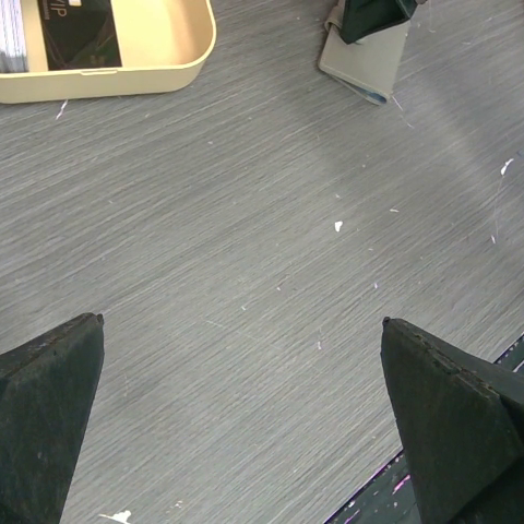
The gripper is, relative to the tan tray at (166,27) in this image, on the right.
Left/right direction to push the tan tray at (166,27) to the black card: left.
